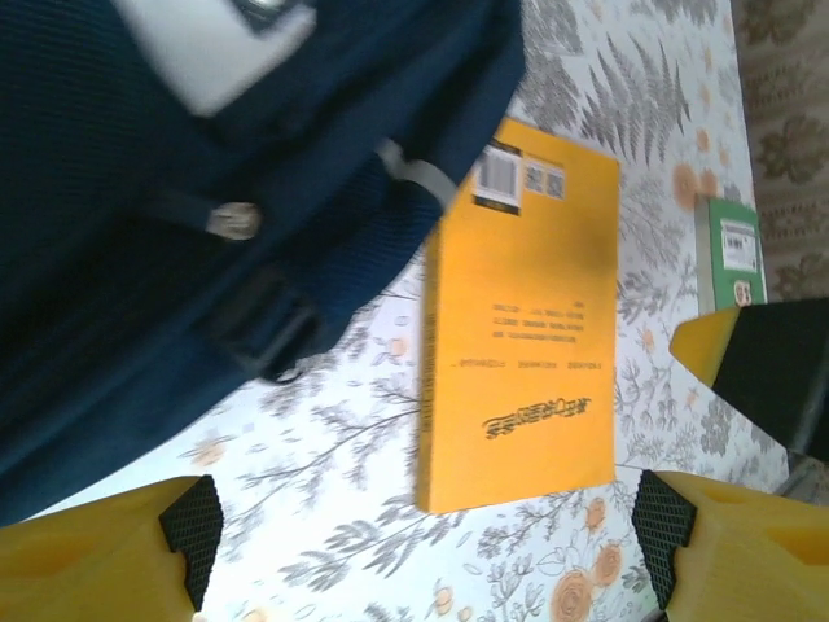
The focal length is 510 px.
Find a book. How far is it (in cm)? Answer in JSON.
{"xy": [520, 303], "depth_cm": 27.9}
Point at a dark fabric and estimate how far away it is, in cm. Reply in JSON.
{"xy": [113, 362], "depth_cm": 13.1}
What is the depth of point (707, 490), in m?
0.081
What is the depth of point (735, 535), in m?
0.066
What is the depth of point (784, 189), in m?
0.515
